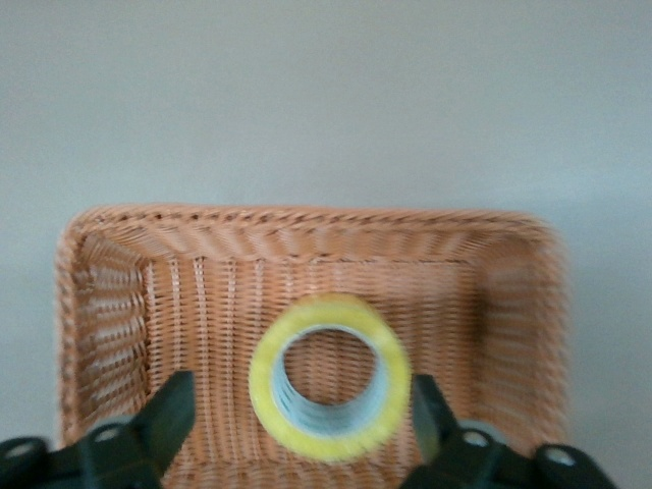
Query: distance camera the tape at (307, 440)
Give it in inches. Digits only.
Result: 11.0
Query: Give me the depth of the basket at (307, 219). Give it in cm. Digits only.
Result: 27.0
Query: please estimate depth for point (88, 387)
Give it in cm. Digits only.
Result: 28.0
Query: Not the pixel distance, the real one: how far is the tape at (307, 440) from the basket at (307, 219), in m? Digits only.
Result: 0.157
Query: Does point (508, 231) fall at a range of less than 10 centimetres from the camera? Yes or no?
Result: no
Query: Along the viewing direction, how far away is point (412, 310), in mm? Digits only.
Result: 327
